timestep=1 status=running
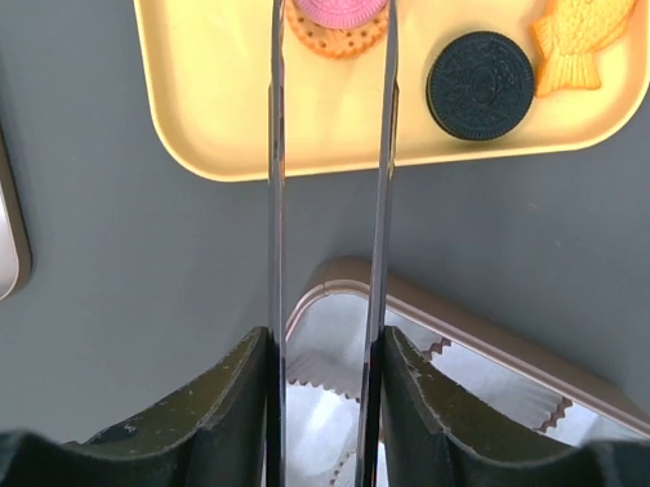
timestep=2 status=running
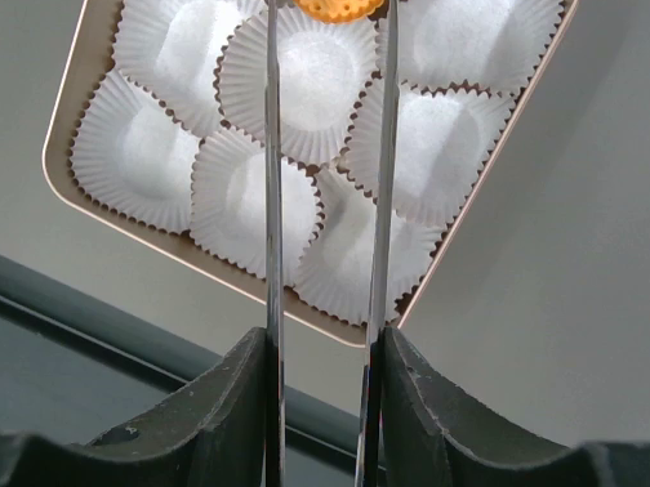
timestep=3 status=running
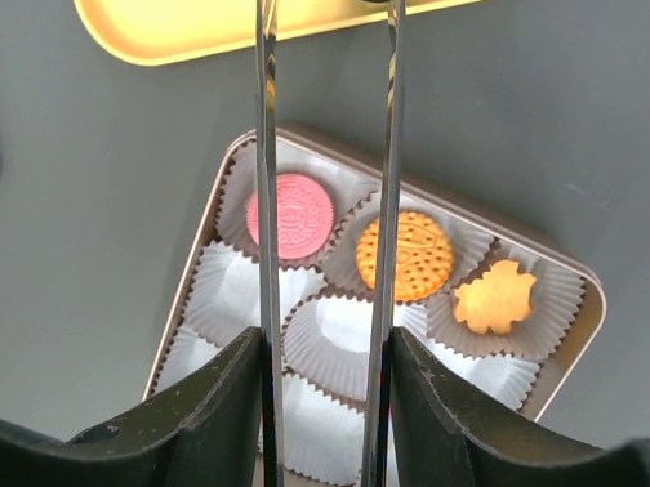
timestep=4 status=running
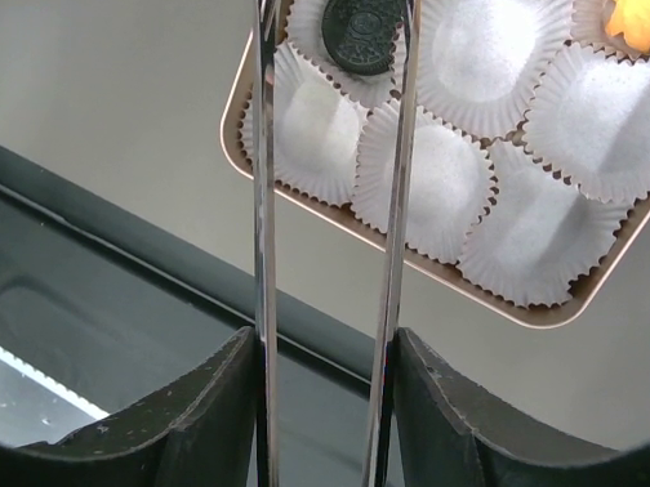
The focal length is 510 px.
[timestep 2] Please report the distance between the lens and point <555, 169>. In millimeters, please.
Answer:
254
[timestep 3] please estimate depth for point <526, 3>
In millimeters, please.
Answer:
240
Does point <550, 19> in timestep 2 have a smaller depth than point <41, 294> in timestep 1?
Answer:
Yes.
